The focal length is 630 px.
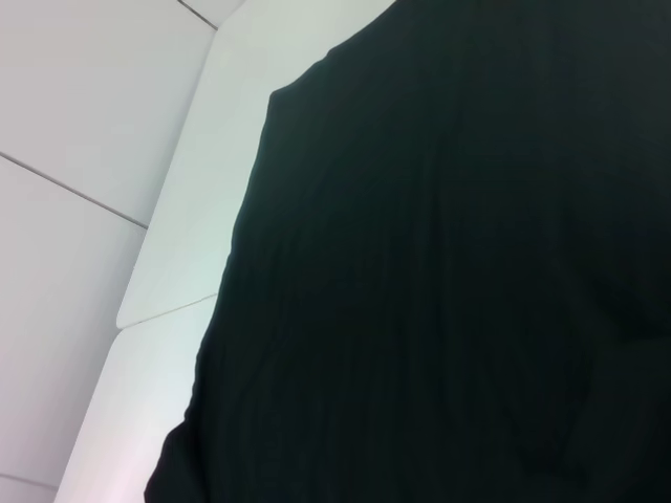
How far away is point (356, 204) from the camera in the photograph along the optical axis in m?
0.560

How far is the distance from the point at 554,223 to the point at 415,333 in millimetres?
117

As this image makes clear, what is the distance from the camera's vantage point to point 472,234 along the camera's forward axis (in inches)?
17.16

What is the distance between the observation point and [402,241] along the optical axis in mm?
490

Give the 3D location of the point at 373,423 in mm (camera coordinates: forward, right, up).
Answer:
(426, 21, -115)

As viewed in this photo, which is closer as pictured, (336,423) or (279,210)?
(336,423)

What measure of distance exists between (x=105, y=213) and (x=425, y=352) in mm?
720

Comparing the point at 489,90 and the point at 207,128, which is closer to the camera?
the point at 489,90

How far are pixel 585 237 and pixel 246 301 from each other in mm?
359

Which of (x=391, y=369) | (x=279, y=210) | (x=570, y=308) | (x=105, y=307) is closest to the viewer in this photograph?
(x=570, y=308)

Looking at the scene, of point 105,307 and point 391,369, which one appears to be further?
point 105,307

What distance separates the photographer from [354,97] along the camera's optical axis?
2.144ft

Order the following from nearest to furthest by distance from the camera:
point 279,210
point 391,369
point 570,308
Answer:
point 570,308
point 391,369
point 279,210

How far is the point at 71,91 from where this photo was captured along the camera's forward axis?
0.987 m

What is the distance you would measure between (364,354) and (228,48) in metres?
0.784

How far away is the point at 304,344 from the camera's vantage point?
1.728 ft

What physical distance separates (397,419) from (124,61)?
2.841 feet

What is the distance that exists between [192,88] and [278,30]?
25.8 centimetres

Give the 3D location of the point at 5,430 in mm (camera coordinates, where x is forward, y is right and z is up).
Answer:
(856, -450, -237)

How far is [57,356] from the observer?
2.989 feet

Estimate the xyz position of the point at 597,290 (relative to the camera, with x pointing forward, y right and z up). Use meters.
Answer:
(0.345, 0.137, -0.020)

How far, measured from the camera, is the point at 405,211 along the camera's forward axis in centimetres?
50.3

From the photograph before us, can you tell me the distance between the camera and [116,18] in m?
1.060
